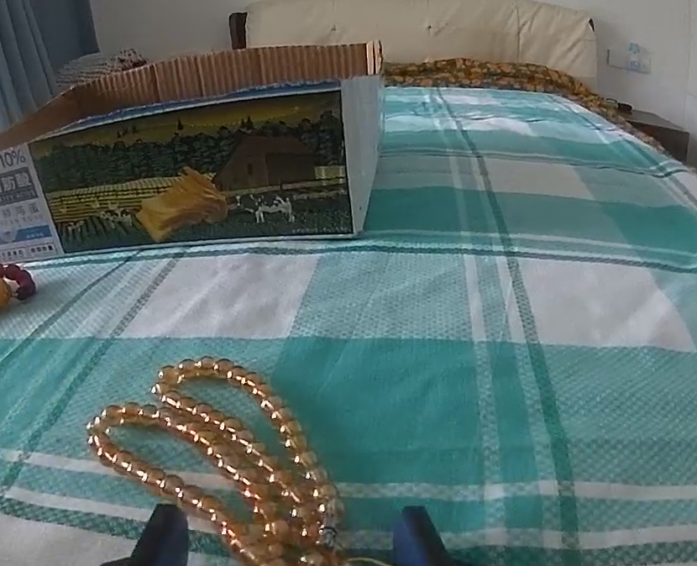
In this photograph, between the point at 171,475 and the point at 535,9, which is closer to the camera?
the point at 171,475

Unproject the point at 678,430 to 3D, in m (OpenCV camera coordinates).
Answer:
(0.116, 0.044, 0.147)

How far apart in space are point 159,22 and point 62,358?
2757 mm

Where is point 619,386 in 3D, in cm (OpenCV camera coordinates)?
(10.0, 3.3, 16.8)

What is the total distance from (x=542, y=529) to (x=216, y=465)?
0.320ft

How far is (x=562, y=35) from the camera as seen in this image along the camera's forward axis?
7.051 ft

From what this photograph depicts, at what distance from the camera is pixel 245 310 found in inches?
8.83

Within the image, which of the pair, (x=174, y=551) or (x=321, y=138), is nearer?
(x=174, y=551)

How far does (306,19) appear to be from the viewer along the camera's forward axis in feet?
7.293

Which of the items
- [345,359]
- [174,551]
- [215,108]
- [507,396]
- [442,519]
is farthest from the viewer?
[215,108]

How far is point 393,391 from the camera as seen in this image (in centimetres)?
17.2

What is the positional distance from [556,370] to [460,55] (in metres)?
2.365

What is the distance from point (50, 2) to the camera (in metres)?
2.016

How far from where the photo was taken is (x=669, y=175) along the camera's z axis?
15.24 inches

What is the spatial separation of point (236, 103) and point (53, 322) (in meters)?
0.143

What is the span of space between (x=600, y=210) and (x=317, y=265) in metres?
0.200

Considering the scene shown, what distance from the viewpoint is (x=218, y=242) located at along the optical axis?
0.289 metres

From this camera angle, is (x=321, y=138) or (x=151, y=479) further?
(x=321, y=138)

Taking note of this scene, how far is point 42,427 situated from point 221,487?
81mm

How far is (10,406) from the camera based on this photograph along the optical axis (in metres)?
0.172

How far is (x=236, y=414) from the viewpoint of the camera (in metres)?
0.165

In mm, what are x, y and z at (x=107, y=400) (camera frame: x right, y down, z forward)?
(-90, 42, 174)

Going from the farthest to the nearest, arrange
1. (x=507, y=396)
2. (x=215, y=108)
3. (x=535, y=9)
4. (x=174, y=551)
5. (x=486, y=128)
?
(x=535, y=9) > (x=486, y=128) > (x=215, y=108) > (x=507, y=396) > (x=174, y=551)
